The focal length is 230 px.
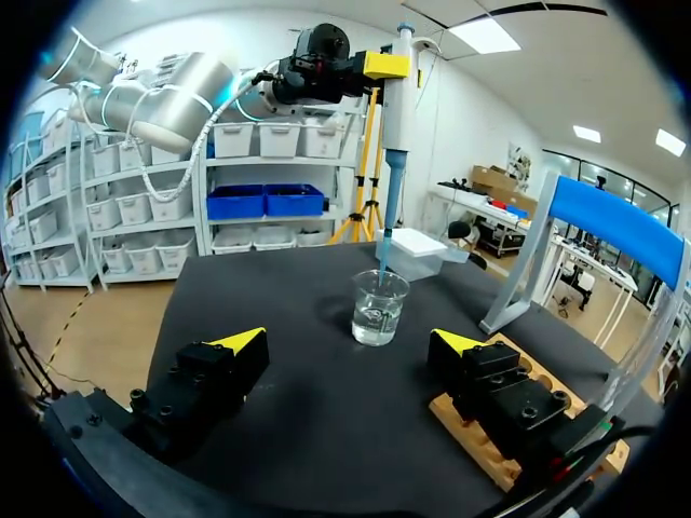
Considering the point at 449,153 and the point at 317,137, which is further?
the point at 449,153

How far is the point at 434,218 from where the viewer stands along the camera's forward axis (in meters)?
2.831

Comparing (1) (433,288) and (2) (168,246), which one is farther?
(2) (168,246)

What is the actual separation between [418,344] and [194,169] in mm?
1618

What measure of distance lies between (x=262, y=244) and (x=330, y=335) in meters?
1.527

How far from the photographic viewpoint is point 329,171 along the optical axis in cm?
211.6

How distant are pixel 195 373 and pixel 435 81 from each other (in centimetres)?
319.4

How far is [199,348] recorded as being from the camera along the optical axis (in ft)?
0.246

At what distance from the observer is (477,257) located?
1.697m

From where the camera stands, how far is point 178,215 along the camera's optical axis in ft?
4.243

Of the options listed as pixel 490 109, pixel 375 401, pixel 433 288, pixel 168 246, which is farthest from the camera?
pixel 490 109

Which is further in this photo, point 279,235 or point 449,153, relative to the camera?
point 449,153

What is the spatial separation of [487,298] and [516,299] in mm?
84

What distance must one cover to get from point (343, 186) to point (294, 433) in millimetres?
2195

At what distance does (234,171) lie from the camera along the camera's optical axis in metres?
1.773

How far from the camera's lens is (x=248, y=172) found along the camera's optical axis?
183.5cm

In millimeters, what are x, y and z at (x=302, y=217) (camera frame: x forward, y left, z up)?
(1603, 338, 247)

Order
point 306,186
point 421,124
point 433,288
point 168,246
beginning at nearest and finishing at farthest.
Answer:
point 433,288
point 168,246
point 306,186
point 421,124

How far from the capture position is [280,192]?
185.2 centimetres

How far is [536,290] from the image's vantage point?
52.60 inches

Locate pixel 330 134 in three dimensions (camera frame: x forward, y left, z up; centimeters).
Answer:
(142.9, 13.2, 81.3)

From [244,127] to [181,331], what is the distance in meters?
1.391

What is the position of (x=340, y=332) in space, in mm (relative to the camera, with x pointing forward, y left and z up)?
(294, 13, -109)
